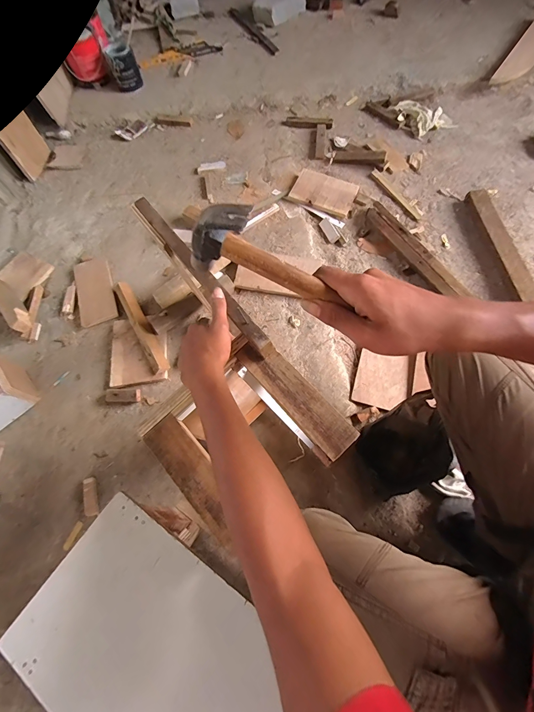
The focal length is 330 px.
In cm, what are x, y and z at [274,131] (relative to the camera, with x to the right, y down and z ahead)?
(2.7, -85.0, 124.4)

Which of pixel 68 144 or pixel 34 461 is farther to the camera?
pixel 68 144

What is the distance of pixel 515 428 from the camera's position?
0.470 m

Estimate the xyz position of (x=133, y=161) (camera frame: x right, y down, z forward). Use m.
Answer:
(-0.490, -0.716, 1.212)

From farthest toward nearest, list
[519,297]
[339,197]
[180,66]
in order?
[180,66]
[339,197]
[519,297]

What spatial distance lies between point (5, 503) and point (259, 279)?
2.661ft

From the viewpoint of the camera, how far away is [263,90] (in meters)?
1.275

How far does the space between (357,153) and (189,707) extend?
54.91 inches

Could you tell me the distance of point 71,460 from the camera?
30.50 inches

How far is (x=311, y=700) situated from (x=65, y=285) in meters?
1.089

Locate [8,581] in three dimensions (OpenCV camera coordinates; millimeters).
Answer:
(-536, 468, 682)

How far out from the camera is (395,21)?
141.9 centimetres

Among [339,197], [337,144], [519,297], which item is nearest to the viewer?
[519,297]

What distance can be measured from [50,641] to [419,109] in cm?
169.6

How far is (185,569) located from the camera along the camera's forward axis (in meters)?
0.442

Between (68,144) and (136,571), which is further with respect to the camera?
(68,144)

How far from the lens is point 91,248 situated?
103.8 centimetres

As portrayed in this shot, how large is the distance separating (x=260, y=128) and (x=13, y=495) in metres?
1.394

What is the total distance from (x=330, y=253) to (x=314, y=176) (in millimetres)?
293

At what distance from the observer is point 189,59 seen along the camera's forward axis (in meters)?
1.400

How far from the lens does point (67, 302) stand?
0.959 m

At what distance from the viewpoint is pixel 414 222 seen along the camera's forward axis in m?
1.022

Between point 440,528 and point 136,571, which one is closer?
point 136,571
